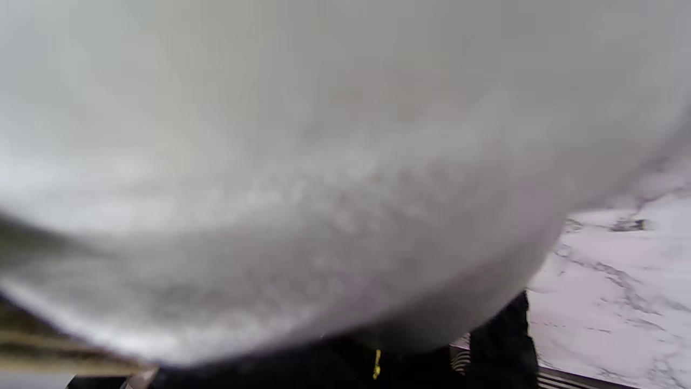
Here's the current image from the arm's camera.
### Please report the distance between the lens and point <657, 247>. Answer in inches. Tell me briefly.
Point <657, 247> appears at a camera distance of 5.3 inches.

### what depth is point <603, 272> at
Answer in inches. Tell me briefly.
Point <603, 272> appears at a camera distance of 6.5 inches.

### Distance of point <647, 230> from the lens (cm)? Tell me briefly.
Looking through the camera, point <647, 230> is about 13.0 centimeters away.

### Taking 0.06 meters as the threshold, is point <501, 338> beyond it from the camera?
Yes.

